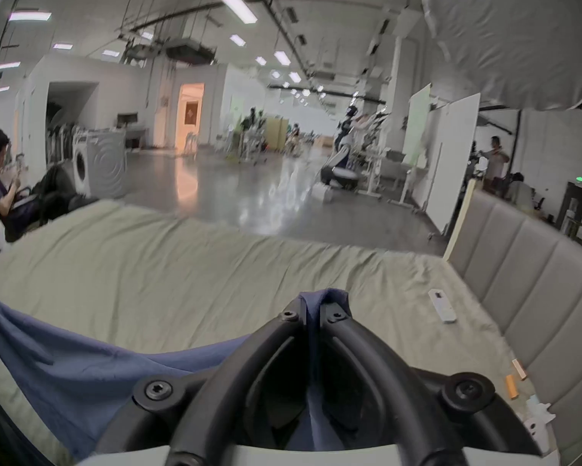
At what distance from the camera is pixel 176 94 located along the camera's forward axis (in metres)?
5.801

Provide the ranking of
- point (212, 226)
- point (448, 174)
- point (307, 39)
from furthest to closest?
point (307, 39) > point (448, 174) > point (212, 226)

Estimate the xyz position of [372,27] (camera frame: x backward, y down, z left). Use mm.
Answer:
(-3962, -5849, -2171)

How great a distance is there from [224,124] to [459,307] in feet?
24.174

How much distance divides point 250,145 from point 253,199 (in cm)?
338.7

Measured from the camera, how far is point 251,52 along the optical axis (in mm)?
5539

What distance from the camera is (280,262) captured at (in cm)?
76.7

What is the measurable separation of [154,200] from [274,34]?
6202mm

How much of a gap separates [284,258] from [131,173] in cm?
439.1

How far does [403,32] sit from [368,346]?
17.116ft

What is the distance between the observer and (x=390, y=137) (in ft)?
15.466

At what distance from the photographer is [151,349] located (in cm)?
38.4

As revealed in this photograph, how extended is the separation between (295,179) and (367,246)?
2.608 meters

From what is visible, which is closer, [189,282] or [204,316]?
[204,316]

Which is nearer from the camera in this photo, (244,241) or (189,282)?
(189,282)

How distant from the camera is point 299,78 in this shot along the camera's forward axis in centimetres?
617.9

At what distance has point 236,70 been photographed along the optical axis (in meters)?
5.777

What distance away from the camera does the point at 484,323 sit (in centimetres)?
46.1

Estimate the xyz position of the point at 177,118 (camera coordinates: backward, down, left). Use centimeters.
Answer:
(-607.5, -371.9, 399.7)

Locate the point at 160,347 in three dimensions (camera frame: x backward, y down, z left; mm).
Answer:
(-394, 263, 298)

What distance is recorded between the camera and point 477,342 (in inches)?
16.24

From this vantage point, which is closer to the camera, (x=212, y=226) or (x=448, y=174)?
(x=212, y=226)

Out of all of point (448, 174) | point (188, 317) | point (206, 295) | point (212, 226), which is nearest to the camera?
point (188, 317)
